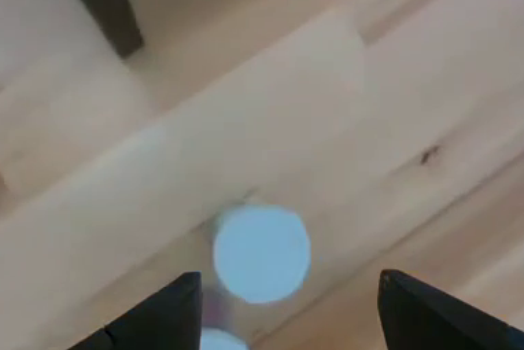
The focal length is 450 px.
Edge to edge, how wide is the white-capped bottle?
About 2.5 centimeters
